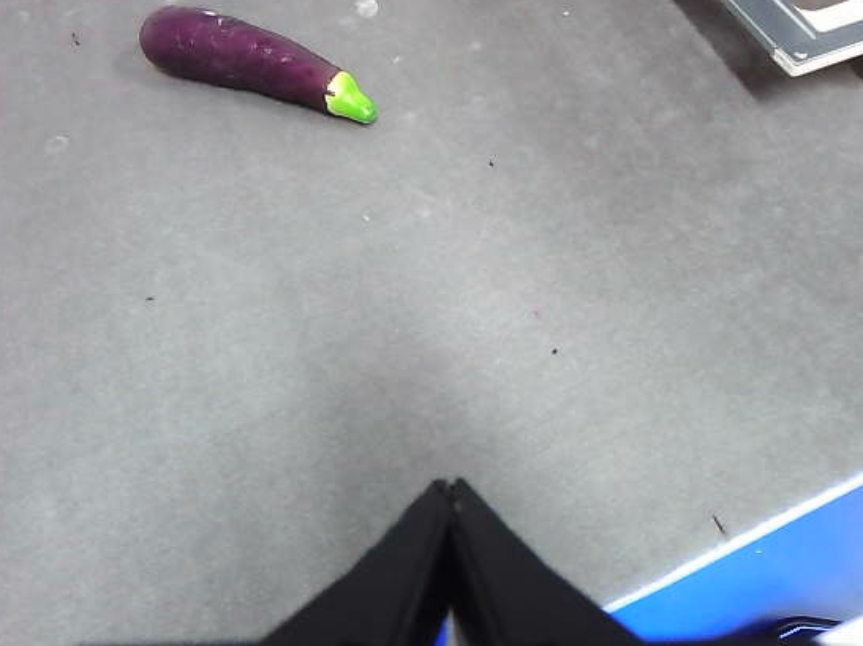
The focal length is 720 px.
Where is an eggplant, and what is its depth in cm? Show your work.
Pixel: (255, 59)
Edges: (253, 92), (269, 31)
Span in the image = √((269 − 253)² + (92 − 31)²) = 63 px
Actual span ≈ 3.8 cm
Distance = focal length × actual span / span in the image = 720 × 3.8 / 63 = 43.4 cm
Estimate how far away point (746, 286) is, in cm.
38.5
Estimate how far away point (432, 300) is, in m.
0.396
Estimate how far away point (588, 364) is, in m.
0.372
